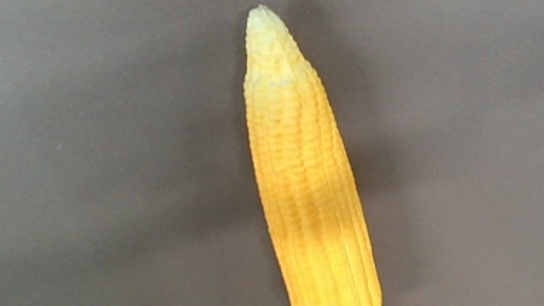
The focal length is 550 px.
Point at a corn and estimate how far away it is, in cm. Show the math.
Position in the image: (307, 187)
Endpoints: (263, 205), (354, 181)
Span in the image = sqrt((354 - 263)**2 + (205 - 181)**2) = 94 px
True span ~ 4.6 cm
Distance from the camera = focal length * true span / span in the image = 550 * 4.6 / 94 = 26.9 cm
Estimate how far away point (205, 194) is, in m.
0.306
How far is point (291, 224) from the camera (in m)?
0.266
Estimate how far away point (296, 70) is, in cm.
25.8
